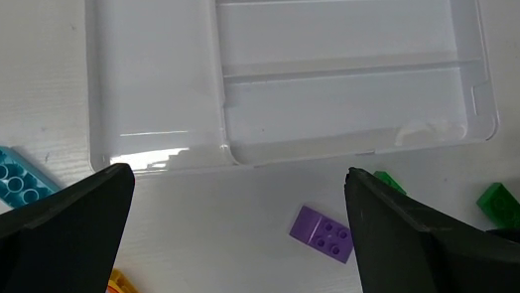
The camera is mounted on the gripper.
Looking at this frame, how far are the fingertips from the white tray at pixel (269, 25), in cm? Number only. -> 26.3
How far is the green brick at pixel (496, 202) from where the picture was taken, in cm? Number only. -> 40.3
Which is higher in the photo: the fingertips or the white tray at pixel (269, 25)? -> the white tray at pixel (269, 25)
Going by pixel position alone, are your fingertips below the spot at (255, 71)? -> yes
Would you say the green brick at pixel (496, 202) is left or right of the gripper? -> right
